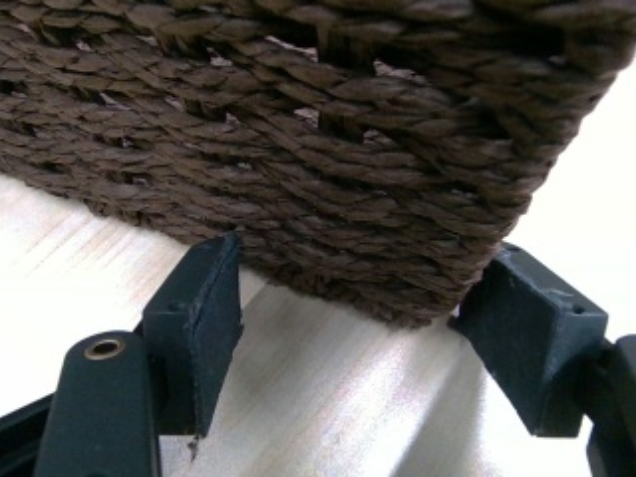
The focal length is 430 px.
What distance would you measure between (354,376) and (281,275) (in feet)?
0.098

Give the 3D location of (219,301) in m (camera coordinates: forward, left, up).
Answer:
(0.078, 0.018, -0.011)

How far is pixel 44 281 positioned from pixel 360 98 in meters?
0.105

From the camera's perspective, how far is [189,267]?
7.8cm

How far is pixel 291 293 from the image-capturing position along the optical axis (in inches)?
4.21

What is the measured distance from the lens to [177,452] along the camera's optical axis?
0.084 metres

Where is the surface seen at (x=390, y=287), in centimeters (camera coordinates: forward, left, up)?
(8.6, -1.4, -1.0)

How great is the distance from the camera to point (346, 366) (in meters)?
0.104

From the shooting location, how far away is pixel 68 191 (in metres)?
0.109

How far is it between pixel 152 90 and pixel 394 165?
0.041 m

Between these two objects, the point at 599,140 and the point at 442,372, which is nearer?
the point at 442,372

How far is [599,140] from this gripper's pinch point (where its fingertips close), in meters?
0.098

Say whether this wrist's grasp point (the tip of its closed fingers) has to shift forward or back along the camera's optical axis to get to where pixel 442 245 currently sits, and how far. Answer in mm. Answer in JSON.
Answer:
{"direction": "back", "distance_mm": 44}

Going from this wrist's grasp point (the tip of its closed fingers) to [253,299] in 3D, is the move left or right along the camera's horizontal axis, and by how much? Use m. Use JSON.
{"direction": "left", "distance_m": 0.024}

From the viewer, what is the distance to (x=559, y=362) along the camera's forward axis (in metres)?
0.063

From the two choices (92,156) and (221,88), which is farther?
(92,156)

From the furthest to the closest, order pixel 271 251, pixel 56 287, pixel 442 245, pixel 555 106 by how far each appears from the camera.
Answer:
pixel 56 287, pixel 271 251, pixel 442 245, pixel 555 106

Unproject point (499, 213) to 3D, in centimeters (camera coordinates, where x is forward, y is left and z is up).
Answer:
(6.1, -2.6, 0.4)

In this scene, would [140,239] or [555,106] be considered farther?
[140,239]

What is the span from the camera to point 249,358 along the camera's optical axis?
10.5cm

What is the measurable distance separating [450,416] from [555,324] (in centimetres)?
4.8

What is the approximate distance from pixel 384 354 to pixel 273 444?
0.108ft

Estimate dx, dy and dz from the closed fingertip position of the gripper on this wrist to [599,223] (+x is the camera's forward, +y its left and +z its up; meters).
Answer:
(0.012, -0.073, 0.012)

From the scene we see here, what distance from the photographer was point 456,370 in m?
0.103

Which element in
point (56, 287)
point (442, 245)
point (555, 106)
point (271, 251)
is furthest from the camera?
point (56, 287)

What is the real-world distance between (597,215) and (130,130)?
5.01 inches

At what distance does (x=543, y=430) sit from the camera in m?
0.069
